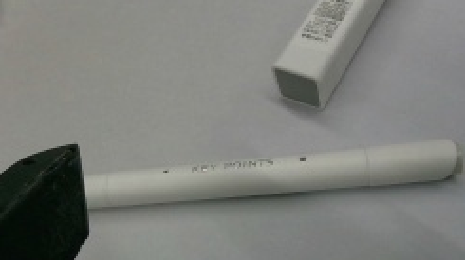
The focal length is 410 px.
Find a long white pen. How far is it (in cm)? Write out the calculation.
Pixel: (272, 173)
Endpoints: (271, 161), (274, 195)
Span in the image = sqrt((274 - 271)^2 + (195 - 161)^2) = 34 px
Real span: about 1.1 cm
Depth = focal length * real span / span in the image = 410 * 1.1 / 34 = 13.3 cm
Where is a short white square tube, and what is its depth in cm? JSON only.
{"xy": [346, 12], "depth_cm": 15.5}
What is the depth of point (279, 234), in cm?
13.4
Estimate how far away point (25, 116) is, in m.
0.20
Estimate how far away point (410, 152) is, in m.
0.13
